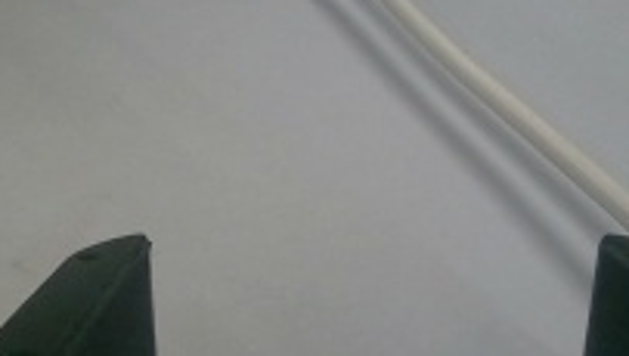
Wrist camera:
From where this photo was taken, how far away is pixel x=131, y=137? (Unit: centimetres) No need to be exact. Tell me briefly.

Close to 20 cm.

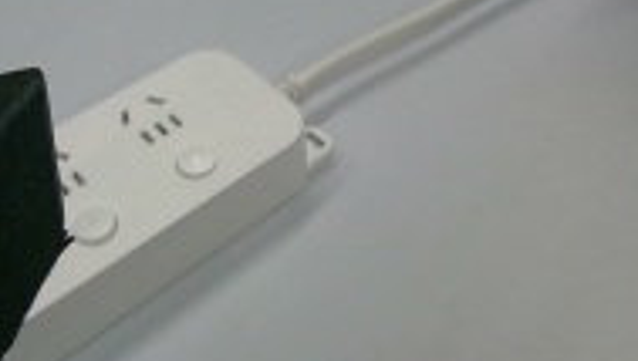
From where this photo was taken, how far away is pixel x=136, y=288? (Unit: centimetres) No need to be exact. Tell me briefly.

Close to 25 cm.

